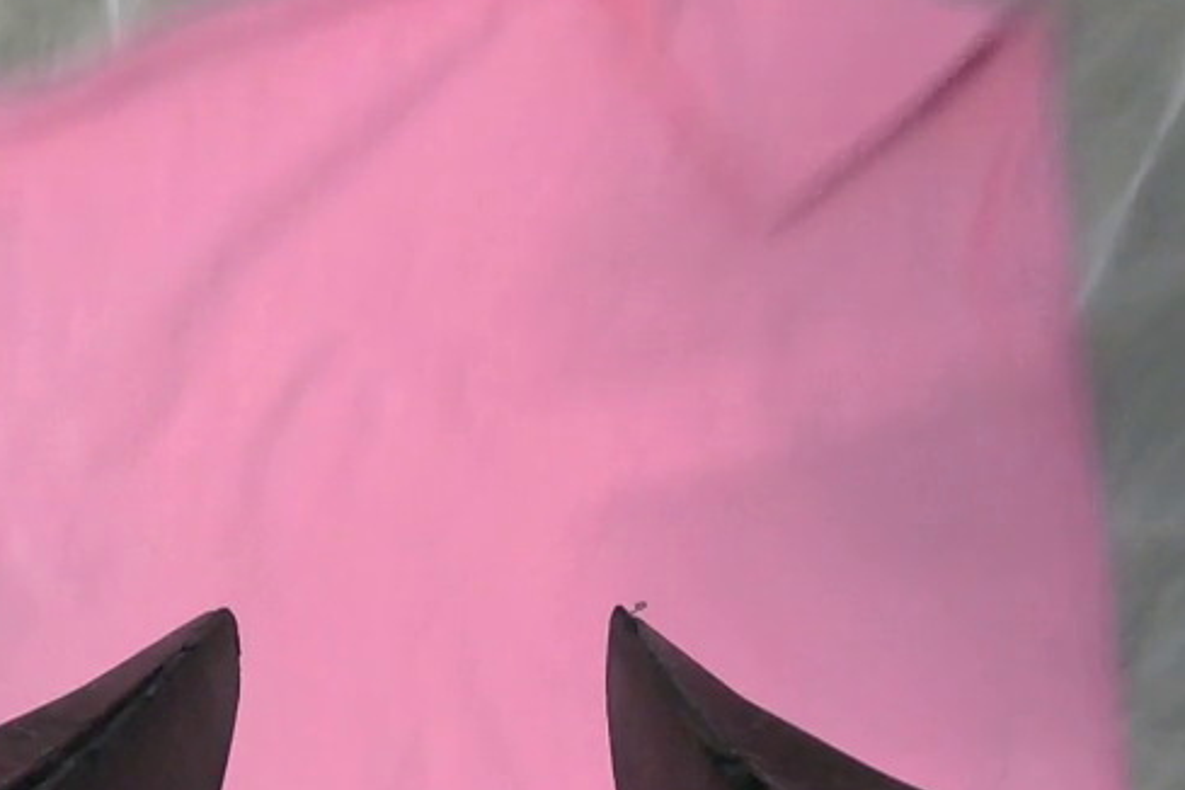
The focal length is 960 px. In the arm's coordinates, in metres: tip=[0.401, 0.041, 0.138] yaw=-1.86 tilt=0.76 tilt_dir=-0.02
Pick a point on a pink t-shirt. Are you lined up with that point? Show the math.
Pink t-shirt: at (459, 299)
Where the gripper would land if lowered straight down: (551, 519)
Gap right in the image: about -0.027 m
Gap up in the image: about 0.062 m
Image right, in the arm's axes = (cos(yaw), sin(yaw)) = (cos(-1.86), sin(-1.86)) = (-0.285, -0.958)
Image up, in the arm's axes = (-sin(yaw), cos(yaw)) = (0.958, -0.285)
Move = gap right * image right + gap up * image up = -0.027 * (-0.285, -0.958) + 0.062 * (0.958, -0.285) = (0.067, 0.008) m
Target = tip + move = (0.401, 0.041) + (0.067, 0.008) = (0.468, 0.049) m
Distance to move = sqrt(0.067^2 + 0.008^2) = 0.067 m
Lined up (within 0.02 m)? 0.067 >= 0.02, so no
